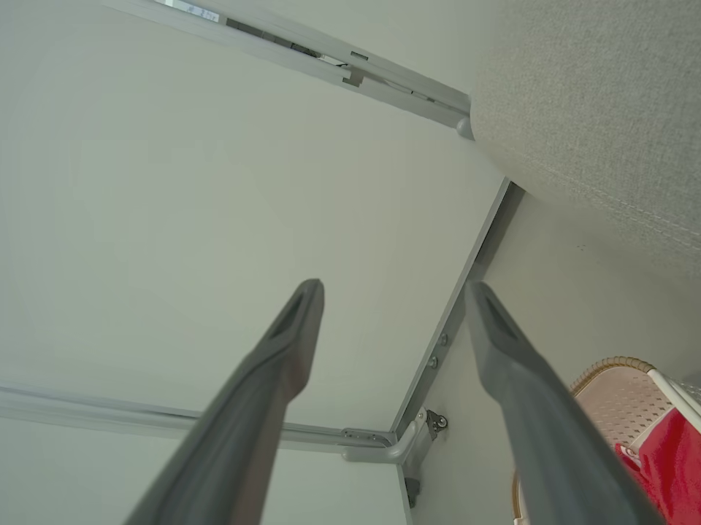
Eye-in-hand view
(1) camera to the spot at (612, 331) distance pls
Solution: 544 millimeters
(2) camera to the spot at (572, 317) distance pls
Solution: 631 millimeters
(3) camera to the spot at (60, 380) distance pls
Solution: 1007 millimeters
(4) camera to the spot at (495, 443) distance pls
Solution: 762 millimeters
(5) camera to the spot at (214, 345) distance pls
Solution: 991 millimeters
